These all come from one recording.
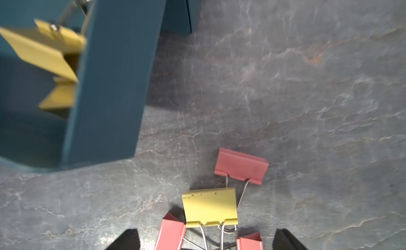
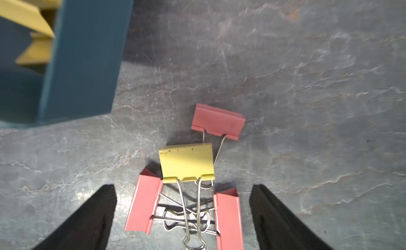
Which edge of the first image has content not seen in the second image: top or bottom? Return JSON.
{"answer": "top"}
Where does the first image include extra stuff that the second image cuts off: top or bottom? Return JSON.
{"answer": "top"}
